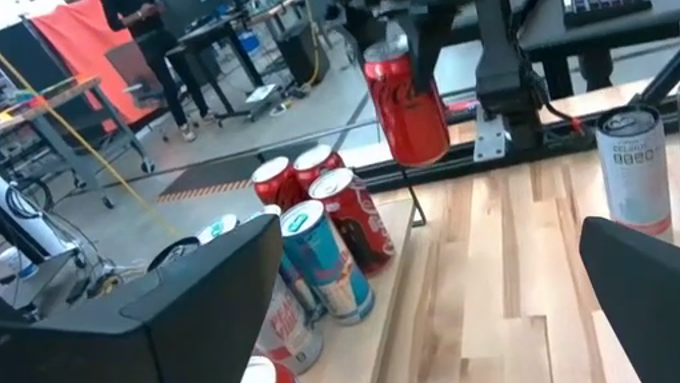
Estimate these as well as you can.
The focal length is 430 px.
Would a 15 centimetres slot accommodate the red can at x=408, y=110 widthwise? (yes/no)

Yes

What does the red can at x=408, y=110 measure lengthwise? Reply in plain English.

12.4 centimetres end to end.

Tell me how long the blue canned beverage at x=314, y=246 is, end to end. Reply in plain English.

About 14.0 centimetres.

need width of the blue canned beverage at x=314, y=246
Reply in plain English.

Somewhere near 5.2 centimetres.

